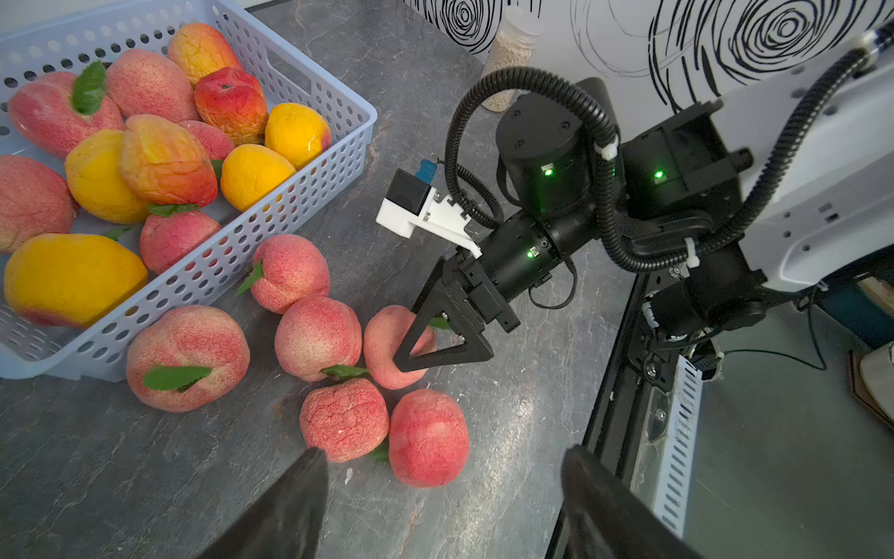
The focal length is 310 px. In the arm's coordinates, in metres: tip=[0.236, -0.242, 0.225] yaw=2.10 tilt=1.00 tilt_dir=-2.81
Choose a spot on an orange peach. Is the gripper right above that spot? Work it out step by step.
Orange peach: at (165, 167)
Where the gripper would land: (372, 463)
Gap right in the picture ~ -0.190 m
Gap up in the picture ~ 0.190 m
Picture right, in the arm's axes = (cos(yaw), sin(yaw)) = (cos(2.10), sin(2.10)) = (-0.505, 0.863)
Picture up, in the arm's axes = (-sin(yaw), cos(yaw)) = (-0.863, -0.505)
Move = gap right * picture right + gap up * picture up = -0.190 * (-0.505, 0.863) + 0.190 * (-0.863, -0.505) = (-0.068, -0.260) m
New position = tip + move = (0.236, -0.242) + (-0.068, -0.260) = (0.168, -0.502) m
Distance to move = sqrt((-0.068)**2 + (-0.260)**2) = 0.269 m
Lined up (within 0.02 m)? 0.269 >= 0.02, so no
